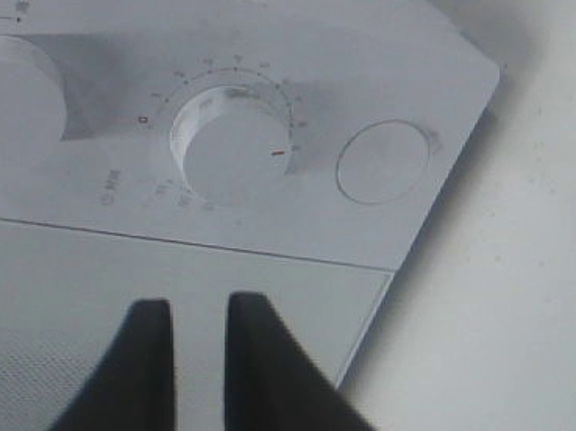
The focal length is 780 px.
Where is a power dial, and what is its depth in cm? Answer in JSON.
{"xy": [230, 136], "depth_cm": 24.5}
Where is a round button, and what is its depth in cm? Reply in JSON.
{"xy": [381, 163], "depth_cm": 28.0}
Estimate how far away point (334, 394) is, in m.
0.089
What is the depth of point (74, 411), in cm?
8.4
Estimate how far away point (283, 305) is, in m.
0.307
